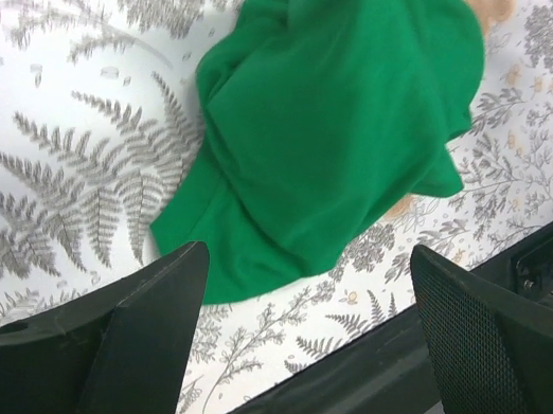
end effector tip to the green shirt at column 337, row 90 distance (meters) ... 0.062
